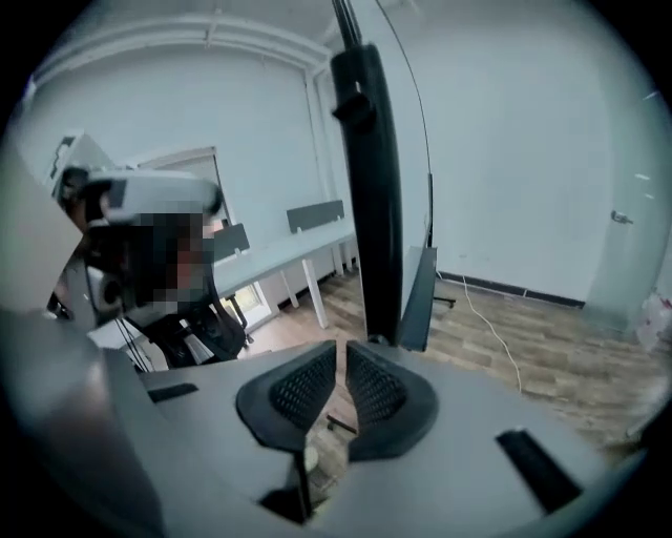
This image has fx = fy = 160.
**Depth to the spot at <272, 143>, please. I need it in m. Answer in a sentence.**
The camera sees the spot at <272, 143> at a depth of 1.339 meters.

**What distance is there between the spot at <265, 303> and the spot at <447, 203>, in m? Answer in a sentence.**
A straight line from the spot at <265, 303> to the spot at <447, 203> would be 2.231 meters long.

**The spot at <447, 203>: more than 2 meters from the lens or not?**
no

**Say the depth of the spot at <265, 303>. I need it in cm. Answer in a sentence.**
The camera is separated from the spot at <265, 303> by 165.4 centimeters.

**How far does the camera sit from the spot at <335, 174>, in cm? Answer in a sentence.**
In this image, the depth of the spot at <335, 174> is roughly 187.1 centimeters.

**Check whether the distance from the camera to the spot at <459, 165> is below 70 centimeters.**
no

